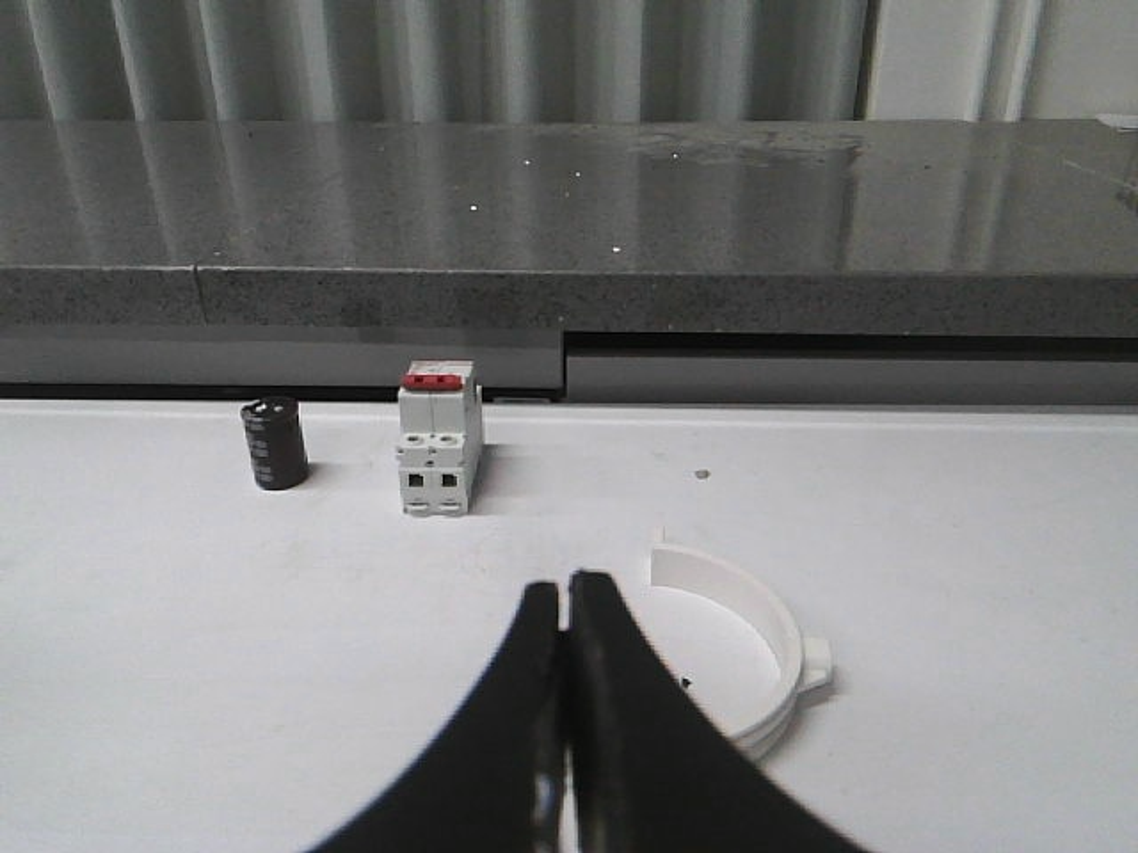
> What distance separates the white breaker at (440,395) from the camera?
0.462 m
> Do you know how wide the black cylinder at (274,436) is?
0.027 m
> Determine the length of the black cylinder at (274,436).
0.052 m
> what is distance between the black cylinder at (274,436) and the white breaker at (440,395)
0.098 m
